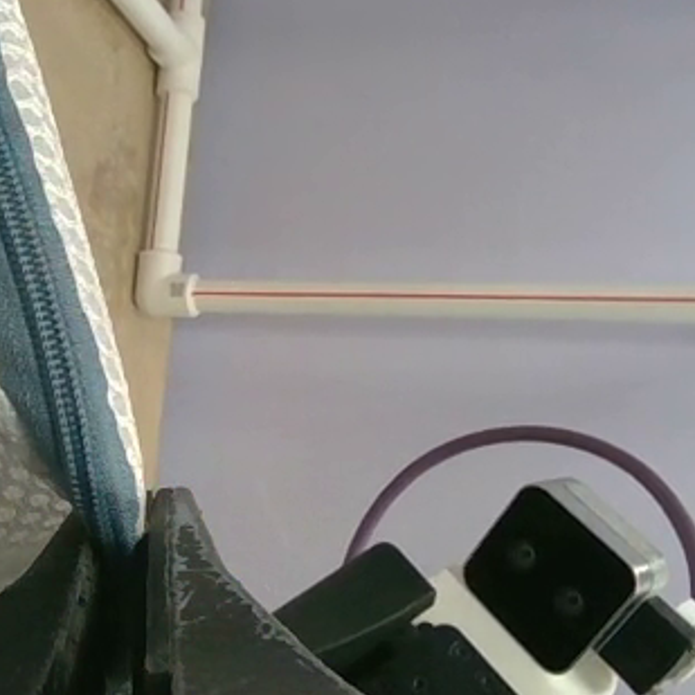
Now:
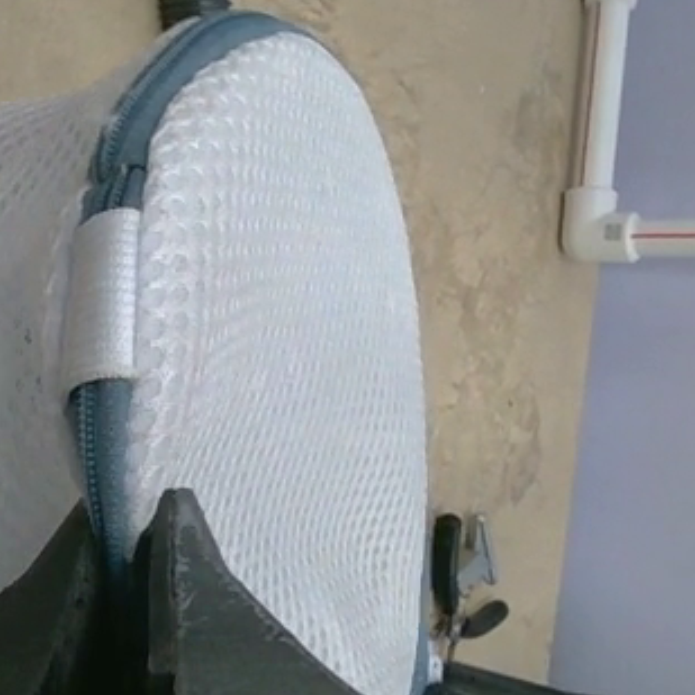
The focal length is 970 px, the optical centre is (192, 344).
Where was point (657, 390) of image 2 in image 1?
[220, 434]
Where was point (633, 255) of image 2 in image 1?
[193, 310]
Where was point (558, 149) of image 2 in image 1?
[133, 215]
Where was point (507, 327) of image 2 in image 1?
hidden
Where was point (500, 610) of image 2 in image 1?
hidden
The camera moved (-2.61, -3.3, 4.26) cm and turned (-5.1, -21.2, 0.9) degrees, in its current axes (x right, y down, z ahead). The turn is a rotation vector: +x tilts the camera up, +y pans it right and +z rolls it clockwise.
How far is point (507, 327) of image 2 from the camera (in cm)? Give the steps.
Same point in image 1: hidden, so can't triangulate
Depth ≈ 60.8 cm
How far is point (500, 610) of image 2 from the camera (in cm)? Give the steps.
Same point in image 1: hidden, so can't triangulate
Depth ≈ 61.1 cm
